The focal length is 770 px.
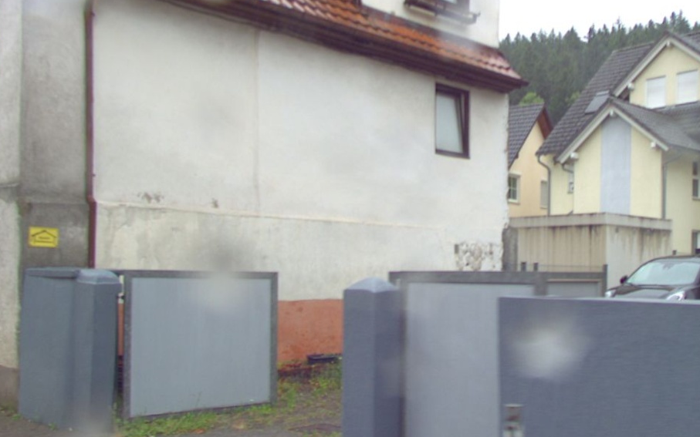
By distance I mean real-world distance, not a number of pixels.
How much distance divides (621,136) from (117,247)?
21535mm

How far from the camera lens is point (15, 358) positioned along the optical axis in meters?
8.53

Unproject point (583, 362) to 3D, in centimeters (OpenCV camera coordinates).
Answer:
(113, 67, 359)

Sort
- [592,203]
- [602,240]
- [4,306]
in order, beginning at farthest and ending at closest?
1. [592,203]
2. [602,240]
3. [4,306]

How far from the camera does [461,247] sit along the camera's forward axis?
519 inches

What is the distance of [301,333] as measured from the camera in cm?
1086

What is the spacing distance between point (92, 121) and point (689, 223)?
22836mm

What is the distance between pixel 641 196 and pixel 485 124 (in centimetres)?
1427

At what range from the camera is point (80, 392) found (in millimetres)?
7669

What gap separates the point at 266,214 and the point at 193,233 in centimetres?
113

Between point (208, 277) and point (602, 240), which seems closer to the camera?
point (208, 277)

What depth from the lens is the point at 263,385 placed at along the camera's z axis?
29.0 feet

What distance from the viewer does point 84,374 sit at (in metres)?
7.64

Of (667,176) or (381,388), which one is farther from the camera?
(667,176)

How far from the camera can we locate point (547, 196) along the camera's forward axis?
32.6 m

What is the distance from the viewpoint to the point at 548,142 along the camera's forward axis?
108 feet

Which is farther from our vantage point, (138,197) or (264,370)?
(138,197)

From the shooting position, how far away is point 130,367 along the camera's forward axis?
26.1 ft

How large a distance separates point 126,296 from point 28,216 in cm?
155

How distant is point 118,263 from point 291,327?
251 centimetres

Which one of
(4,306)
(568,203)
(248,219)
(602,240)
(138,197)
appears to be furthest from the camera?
(568,203)

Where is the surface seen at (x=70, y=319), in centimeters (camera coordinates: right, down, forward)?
(-273, 98, 777)

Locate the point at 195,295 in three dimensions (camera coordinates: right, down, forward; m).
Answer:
(-1.65, 0.82, 8.45)
